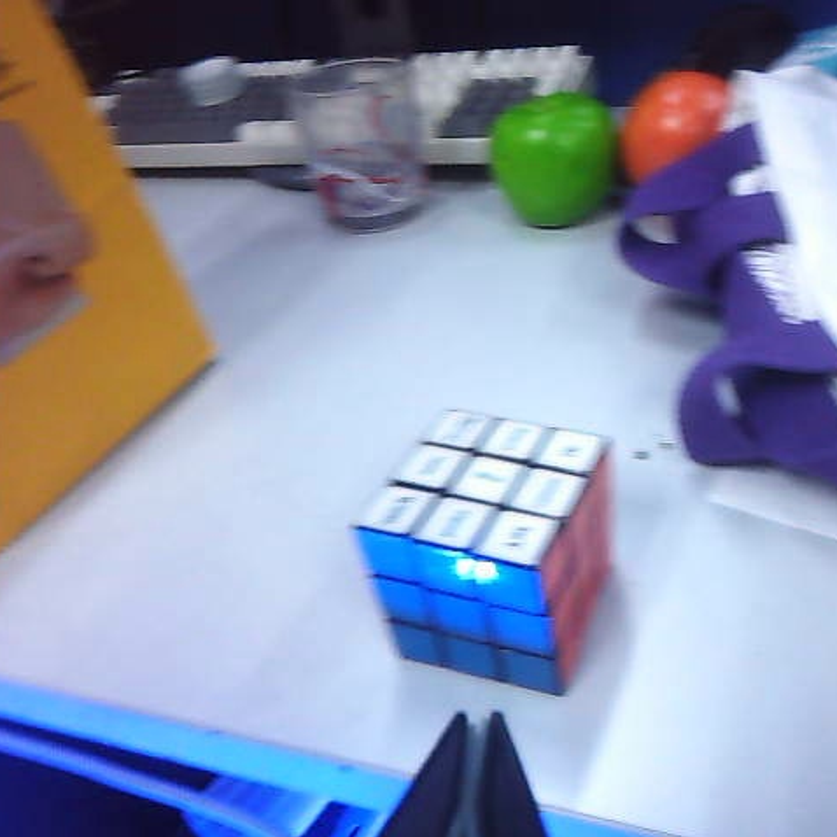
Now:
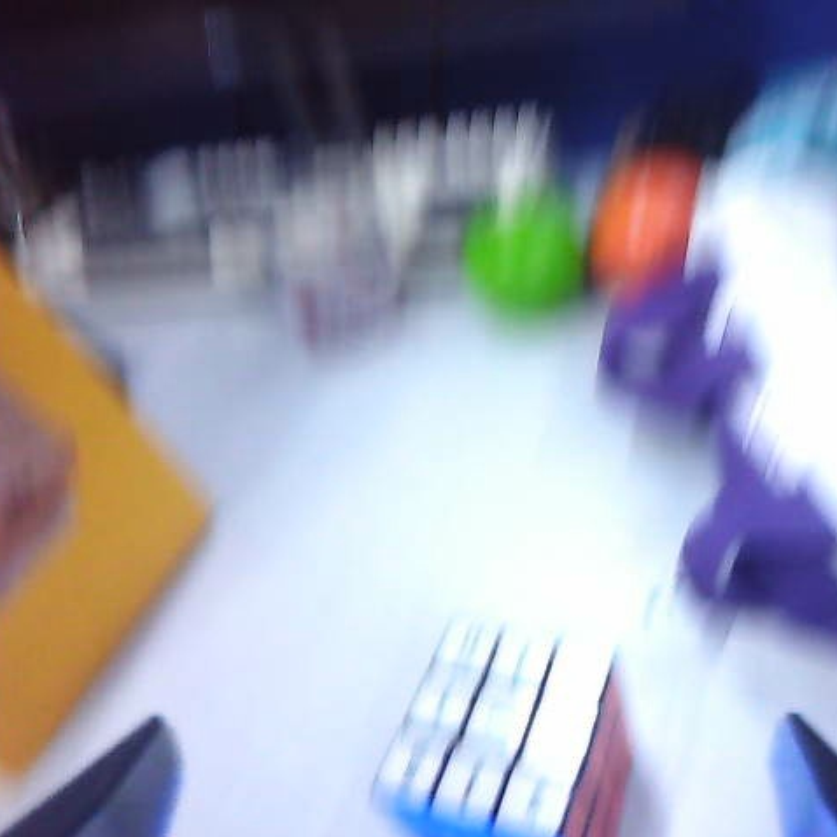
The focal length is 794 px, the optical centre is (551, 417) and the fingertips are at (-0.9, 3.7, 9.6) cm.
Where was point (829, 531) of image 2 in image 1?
out of view
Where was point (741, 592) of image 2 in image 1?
[740, 425]
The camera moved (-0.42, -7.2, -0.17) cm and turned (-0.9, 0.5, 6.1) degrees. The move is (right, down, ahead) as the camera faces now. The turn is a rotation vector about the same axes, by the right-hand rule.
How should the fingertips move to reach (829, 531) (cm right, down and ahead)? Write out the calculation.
Match in image 1: out of view, so can't triangulate
Estimated depth: about 27.9 cm
Right of the camera = (x - centre x) * depth / focal length = (829 - 551) * 27.9 / 794 = 9.8 cm
Down from the camera = (y - centre y) * depth / focal length = (531 - 417) * 27.9 / 794 = 4.0 cm
From the fingertips = (right, down, depth) - fingertips = (9.8, 4.0, 27.9) - (-0.9, 3.7, 9.6) = (10.7, 0.3, 18.3) cm
Between the fingers? no
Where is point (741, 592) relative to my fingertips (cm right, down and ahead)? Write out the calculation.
Match in image 1: (740, 425)
Lens distortion: small
Corrected for the turn = (740, 425) rotated by (0.9, -0.5, -6.1) degrees = (732, 393)
Disparity in y = 393 - 592 = -199 px
Pixels from centre = 393 - 417 = -24 px
Depth = (focal length * move down - pixels from centre * move ahead) / disparity = (794 * (-7.2) - (-24) * (-0.17)) / (-199) = (-5716.8 - 4.08) / (-199) = -5720.88 / (-199) = 28.7 cm
Right of the camera = (x - centre x) * depth / focal length = (741 - 551) * 28.7 / 794 = 6.9 cm
Down from the camera = (y - centre y) * depth / focal length = (592 - 417) * 28.7 / 794 = 6.3 cm
From the fingertips = (right, down, depth) - fingertips = (6.9, 6.3, 28.7) - (-0.9, 3.7, 9.6) = (7.8, 2.6, 19.1) cm
Between the fingers? no
